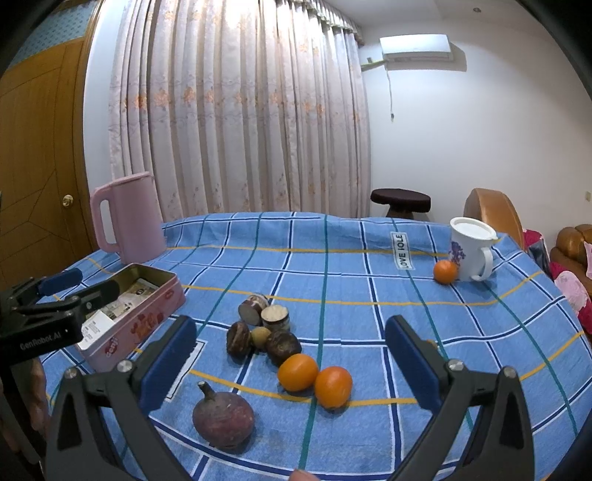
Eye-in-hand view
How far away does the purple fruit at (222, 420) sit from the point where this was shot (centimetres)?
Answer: 12.8 centimetres
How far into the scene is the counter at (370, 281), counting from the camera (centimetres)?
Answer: 36.1 centimetres
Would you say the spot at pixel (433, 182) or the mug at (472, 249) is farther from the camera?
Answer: the spot at pixel (433, 182)
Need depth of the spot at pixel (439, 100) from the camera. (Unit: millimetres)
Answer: 1578 millimetres
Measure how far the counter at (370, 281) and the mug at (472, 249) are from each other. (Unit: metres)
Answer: 0.198 metres
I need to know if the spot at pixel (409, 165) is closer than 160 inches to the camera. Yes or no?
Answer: yes
